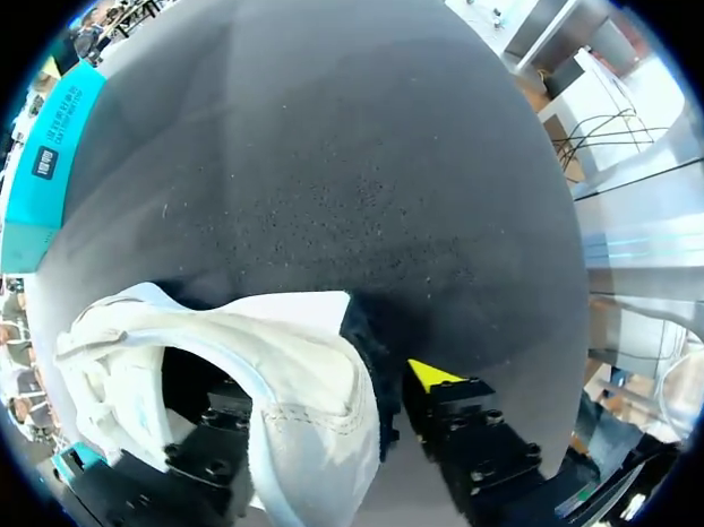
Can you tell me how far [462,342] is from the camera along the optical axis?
146 mm

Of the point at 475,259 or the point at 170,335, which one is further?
the point at 475,259

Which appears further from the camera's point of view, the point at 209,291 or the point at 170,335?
the point at 209,291

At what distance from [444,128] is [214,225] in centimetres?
18.4

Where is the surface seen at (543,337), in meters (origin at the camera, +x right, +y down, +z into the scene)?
(0.162, 0.061, 0.147)

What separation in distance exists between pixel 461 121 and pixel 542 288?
0.495 feet

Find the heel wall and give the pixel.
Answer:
[311, 380]

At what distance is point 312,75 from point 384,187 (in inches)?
4.84

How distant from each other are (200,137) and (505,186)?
25.0 cm

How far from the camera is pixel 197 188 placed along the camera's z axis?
149 millimetres

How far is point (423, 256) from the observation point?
0.487ft

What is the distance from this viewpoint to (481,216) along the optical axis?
0.15 m

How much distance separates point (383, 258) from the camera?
5.83 inches

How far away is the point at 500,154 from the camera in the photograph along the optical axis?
0.503ft

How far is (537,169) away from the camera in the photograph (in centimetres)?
15.4

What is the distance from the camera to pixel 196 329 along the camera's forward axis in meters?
0.07

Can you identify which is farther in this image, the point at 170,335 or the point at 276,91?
the point at 276,91

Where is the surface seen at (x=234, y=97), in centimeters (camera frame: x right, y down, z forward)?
(-10.2, -14.6, 15.3)
